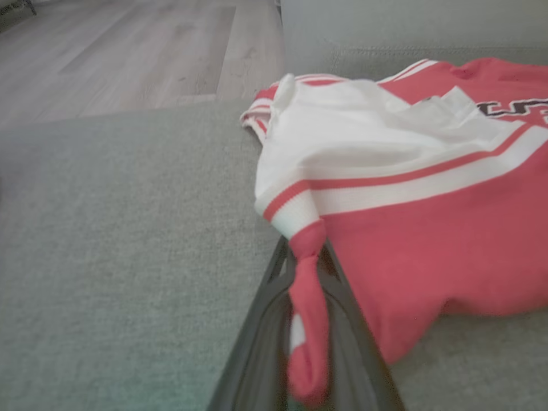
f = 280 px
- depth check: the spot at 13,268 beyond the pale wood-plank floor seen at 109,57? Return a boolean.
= false
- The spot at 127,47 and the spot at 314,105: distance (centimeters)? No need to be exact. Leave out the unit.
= 163
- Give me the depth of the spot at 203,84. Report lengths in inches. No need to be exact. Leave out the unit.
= 43
